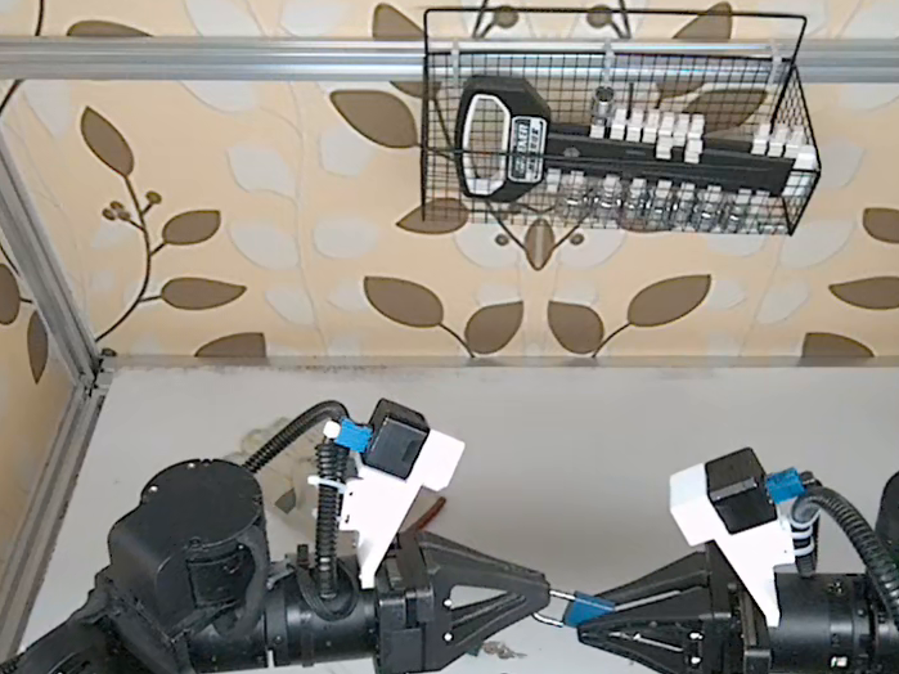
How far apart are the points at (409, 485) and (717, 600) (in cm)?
17.5
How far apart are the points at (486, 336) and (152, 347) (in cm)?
44.6
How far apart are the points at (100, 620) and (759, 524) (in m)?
0.337
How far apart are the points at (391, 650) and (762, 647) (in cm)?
18.7
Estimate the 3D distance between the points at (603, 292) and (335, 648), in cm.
78.7
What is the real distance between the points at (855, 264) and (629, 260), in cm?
27.0
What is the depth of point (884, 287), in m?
1.177
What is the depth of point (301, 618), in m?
0.486
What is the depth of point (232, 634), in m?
0.481
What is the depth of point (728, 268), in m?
1.159
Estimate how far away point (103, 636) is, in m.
0.473
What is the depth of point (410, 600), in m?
0.472
